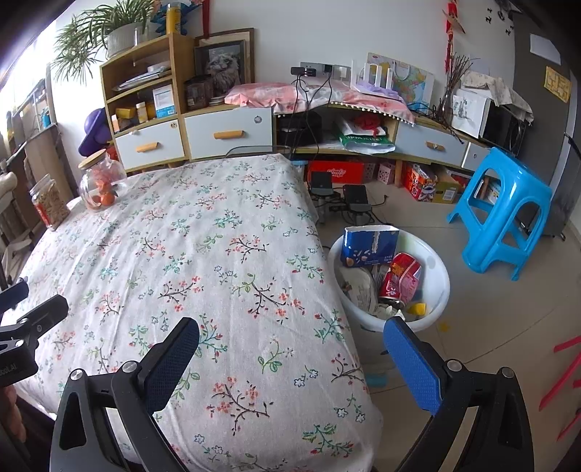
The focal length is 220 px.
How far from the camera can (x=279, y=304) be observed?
237 mm

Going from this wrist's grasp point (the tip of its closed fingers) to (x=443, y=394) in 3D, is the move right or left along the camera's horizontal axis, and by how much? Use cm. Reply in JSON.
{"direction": "right", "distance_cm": 5.0}

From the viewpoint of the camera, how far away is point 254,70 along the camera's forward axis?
2.676 feet

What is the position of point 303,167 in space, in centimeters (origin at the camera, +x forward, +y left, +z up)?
(100.2, -5.5, 41.8)

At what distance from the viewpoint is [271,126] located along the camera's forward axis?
0.790 meters

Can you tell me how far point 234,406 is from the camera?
15.8 cm

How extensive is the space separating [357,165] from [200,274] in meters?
0.980

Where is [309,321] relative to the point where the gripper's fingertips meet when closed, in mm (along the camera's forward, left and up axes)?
(92, -17, -31)

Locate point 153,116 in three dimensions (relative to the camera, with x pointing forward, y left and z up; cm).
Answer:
(75.0, 65.1, 65.1)

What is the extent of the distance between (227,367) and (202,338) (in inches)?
1.69

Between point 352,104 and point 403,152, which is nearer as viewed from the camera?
point 352,104

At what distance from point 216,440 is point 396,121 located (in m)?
1.136

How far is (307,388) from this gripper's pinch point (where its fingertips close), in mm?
91

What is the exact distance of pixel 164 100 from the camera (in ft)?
2.223

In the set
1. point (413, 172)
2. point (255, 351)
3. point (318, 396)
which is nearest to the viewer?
point (318, 396)

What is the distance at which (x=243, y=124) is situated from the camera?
2.529ft

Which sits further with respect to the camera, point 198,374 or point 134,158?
point 134,158

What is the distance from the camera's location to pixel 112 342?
0.615 ft

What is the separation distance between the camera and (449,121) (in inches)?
36.26

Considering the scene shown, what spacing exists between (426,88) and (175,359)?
1.477 meters

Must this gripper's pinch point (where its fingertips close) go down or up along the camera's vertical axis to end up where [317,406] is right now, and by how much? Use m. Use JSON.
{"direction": "down", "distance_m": 0.093}

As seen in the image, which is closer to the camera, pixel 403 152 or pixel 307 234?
pixel 307 234

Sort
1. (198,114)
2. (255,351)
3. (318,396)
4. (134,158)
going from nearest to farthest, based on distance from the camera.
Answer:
(318,396) < (255,351) < (198,114) < (134,158)

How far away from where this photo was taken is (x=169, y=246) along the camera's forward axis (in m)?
0.302

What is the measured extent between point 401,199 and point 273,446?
44.03 inches

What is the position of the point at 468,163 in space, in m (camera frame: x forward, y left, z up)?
(0.896, -1.010, 0.526)

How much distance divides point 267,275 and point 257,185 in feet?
0.733
